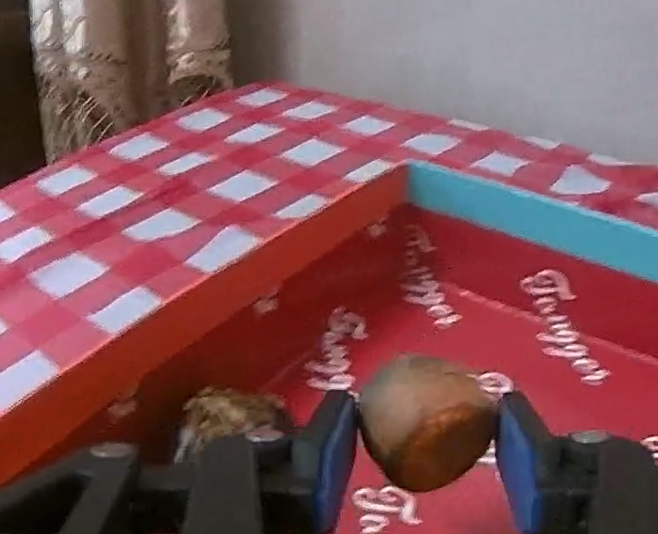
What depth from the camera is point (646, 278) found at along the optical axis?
10.31 inches

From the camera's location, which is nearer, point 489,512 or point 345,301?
point 489,512

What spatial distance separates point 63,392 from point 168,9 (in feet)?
1.713

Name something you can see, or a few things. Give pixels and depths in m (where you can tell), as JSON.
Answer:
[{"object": "box", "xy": [585, 236], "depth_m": 0.274}, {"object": "brown fruit", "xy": [425, 418]}]

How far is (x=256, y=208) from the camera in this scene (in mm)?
412

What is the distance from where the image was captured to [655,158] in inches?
18.55

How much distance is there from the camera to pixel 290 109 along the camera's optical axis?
21.98 inches

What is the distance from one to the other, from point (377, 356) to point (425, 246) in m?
0.066

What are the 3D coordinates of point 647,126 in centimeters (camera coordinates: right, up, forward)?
(23.0, 10.3, 46.7)

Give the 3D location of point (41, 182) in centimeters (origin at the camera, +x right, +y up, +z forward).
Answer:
(-20.1, 5.6, 45.8)

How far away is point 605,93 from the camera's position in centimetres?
47.9

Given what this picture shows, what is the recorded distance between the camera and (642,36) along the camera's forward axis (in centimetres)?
44.2

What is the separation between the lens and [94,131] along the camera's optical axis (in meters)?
0.640

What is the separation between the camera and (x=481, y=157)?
0.463 meters

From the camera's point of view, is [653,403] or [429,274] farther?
[429,274]

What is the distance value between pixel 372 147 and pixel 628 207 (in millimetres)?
181

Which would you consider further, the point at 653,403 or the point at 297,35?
the point at 297,35

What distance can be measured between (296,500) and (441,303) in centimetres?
23.1
